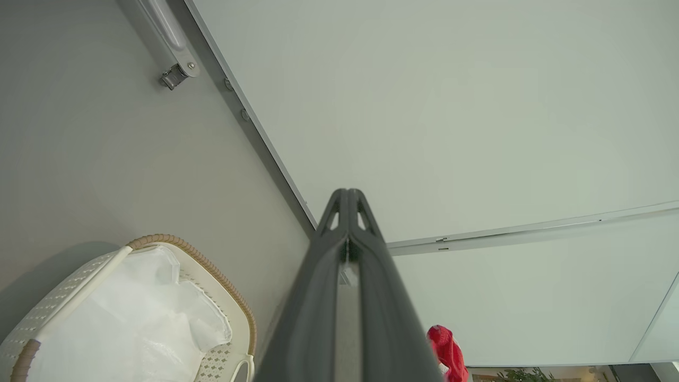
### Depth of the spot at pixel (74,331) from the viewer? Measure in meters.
0.296 m.

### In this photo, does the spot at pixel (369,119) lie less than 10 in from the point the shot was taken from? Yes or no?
No.

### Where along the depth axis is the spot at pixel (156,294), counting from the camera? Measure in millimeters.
407 mm.

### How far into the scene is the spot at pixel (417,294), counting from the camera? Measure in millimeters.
1036 mm.

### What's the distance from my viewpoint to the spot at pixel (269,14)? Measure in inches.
22.5 in.

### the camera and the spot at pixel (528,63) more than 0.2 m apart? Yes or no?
Yes.

